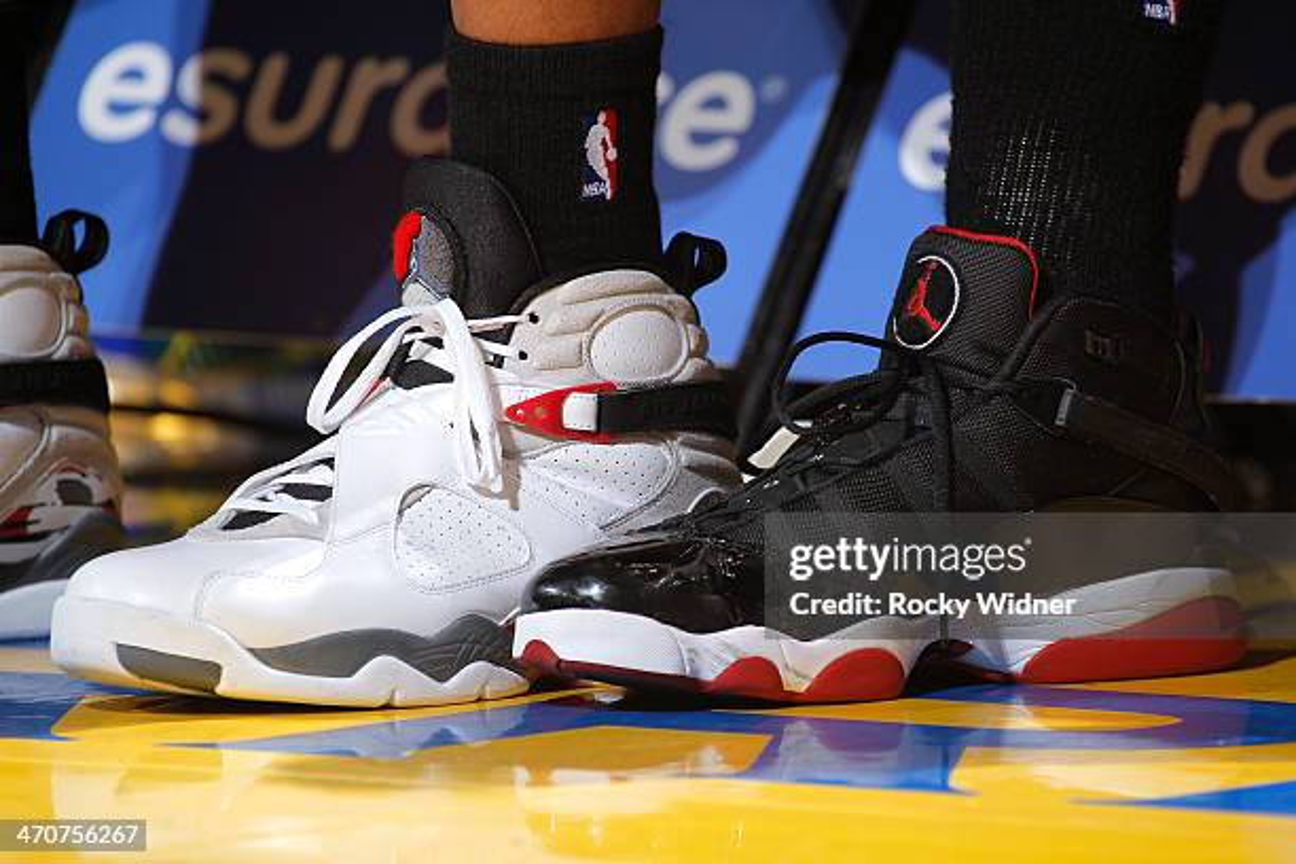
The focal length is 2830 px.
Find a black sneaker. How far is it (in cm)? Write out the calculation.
Pixel: (928, 452)
Endpoints: (522, 655), (1195, 394)
Span in the image = √((1195 − 522)² + (655 − 394)²) = 722 px
Physical span ≈ 30.5 cm
Distance = focal length × physical span / span in the image = 2830 × 30.5 / 722 = 119.5 cm
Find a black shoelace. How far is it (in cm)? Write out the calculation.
Pixel: (852, 416)
Endpoints: (674, 522), (1013, 382)
Span in the image = √((1013 − 674)² + (522 − 382)²) = 367 px
Physical span ≈ 15.6 cm
Distance = focal length × physical span / span in the image = 2830 × 15.6 / 367 = 120.3 cm
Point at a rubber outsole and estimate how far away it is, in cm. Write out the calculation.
Pixel: (896, 651)
Endpoints: (528, 663), (1239, 632)
Span in the image = √((1239 − 528)² + (663 − 632)²) = 712 px
Physical span ≈ 29.4 cm
Distance = focal length × physical span / span in the image = 2830 × 29.4 / 712 = 116.9 cm
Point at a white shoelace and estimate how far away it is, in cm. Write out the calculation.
Pixel: (464, 403)
Endpoints: (223, 509), (524, 318)
Span in the image = √((524 − 223)² + (509 − 318)²) = 356 px
Physical span ≈ 15.1 cm
Distance = focal length × physical span / span in the image = 2830 × 15.1 / 356 = 120.0 cm
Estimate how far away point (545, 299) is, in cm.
121.6
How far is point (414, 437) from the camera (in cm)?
119.6
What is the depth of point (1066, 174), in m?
1.22
